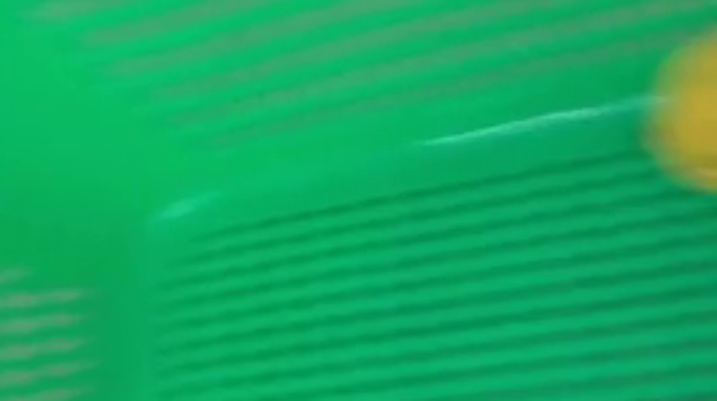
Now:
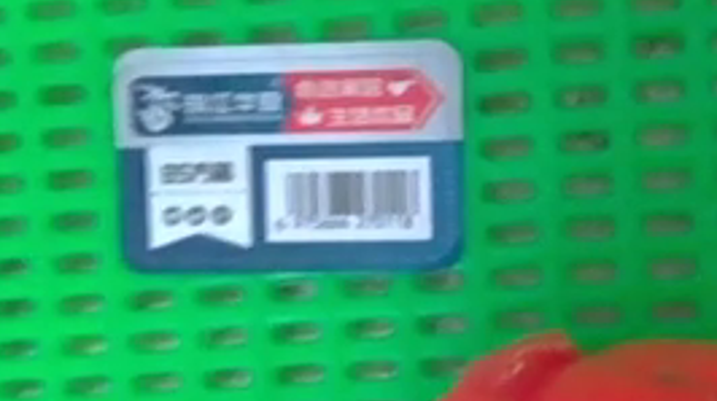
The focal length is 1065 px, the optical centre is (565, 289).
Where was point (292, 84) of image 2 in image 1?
out of view
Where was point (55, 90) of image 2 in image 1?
out of view
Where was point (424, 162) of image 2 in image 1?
out of view
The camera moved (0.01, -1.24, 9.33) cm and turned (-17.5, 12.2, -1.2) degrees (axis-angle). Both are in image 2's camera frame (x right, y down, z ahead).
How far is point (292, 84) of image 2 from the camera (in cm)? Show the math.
In image 1: out of view, so can't triangulate
Depth by eye ≈ 16.1 cm
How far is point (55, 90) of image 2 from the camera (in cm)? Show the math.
In image 1: out of view, so can't triangulate
Depth by eye ≈ 16.7 cm
